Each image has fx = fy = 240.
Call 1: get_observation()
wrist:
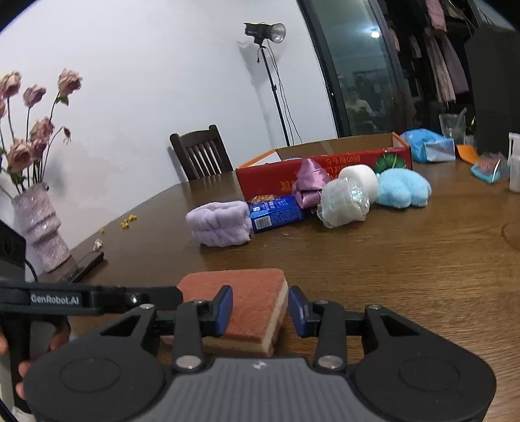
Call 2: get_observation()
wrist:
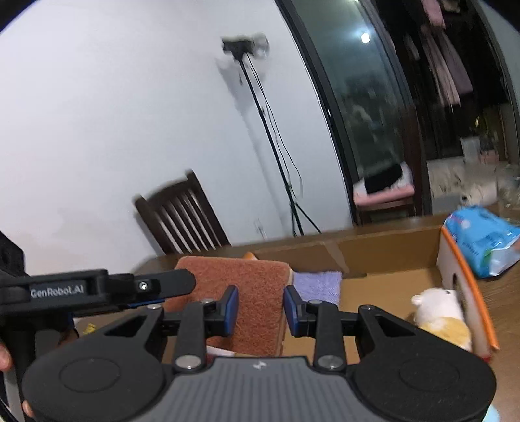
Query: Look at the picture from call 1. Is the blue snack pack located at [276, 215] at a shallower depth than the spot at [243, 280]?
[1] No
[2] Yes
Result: [1] No
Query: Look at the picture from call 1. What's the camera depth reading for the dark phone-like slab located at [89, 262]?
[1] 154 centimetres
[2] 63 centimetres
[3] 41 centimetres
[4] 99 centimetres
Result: [3] 41 centimetres
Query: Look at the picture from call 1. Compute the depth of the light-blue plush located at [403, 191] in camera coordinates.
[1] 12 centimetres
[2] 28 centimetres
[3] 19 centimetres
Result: [2] 28 centimetres
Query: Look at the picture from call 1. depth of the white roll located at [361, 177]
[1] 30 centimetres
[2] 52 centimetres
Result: [1] 30 centimetres
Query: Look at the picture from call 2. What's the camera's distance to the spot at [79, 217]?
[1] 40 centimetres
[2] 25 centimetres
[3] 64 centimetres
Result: [3] 64 centimetres
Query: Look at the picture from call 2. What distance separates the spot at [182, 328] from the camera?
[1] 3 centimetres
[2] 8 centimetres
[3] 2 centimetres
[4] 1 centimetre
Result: [2] 8 centimetres
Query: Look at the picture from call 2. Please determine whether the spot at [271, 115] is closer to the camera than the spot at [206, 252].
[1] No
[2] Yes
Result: [1] No
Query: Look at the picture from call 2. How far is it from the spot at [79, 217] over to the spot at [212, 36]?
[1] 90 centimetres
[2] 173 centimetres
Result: [2] 173 centimetres
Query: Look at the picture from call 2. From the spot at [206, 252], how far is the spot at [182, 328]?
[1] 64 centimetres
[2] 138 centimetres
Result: [1] 64 centimetres
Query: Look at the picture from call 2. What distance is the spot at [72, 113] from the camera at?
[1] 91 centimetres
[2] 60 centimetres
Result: [2] 60 centimetres
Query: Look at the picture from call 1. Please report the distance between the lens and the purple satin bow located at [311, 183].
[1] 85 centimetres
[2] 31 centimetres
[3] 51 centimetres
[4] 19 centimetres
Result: [2] 31 centimetres
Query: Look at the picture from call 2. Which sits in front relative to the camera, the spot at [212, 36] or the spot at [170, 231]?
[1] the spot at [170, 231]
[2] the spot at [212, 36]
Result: [1] the spot at [170, 231]
